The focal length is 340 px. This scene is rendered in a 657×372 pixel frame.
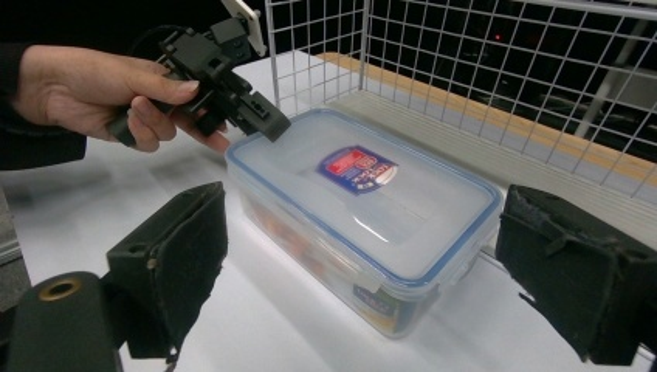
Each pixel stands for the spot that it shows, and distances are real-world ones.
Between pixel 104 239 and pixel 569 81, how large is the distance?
49.9 cm

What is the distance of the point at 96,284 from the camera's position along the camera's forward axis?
5.9 cm

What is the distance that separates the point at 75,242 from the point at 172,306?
0.28m

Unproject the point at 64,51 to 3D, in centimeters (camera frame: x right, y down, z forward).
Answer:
(-21.4, -10.9, 27.1)

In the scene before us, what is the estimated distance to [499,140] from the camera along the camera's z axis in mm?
394

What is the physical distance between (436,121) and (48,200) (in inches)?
17.01

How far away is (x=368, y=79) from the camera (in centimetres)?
54.9

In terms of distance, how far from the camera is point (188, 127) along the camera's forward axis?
0.32 m

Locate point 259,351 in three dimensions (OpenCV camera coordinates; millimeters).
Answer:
(-44, 106, 215)

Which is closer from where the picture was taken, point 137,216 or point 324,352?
point 324,352

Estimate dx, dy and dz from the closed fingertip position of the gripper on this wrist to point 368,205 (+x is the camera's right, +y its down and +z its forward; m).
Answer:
(0.018, 0.007, 0.111)

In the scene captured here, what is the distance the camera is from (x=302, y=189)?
236 mm

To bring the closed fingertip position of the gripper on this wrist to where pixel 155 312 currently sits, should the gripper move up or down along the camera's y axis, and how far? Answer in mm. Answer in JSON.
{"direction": "down", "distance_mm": 18}

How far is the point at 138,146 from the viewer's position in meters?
0.31

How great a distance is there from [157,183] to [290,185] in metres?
0.18

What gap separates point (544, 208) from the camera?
7.7 cm

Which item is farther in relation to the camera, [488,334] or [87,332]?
[488,334]

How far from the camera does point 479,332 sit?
227mm

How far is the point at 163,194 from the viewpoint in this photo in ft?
1.09

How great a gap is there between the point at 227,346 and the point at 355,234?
0.11m

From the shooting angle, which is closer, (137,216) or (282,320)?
(282,320)

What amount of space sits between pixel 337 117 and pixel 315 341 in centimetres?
19.7

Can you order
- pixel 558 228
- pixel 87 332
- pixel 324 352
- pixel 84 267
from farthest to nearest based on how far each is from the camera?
1. pixel 84 267
2. pixel 324 352
3. pixel 558 228
4. pixel 87 332

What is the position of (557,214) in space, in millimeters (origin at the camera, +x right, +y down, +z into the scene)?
(50, 6, 74)

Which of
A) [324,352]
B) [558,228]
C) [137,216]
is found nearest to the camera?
[558,228]

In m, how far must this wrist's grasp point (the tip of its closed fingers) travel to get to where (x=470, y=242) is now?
0.12

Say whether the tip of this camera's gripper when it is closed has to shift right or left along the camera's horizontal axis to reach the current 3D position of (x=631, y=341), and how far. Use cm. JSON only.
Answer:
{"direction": "right", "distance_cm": 4.9}
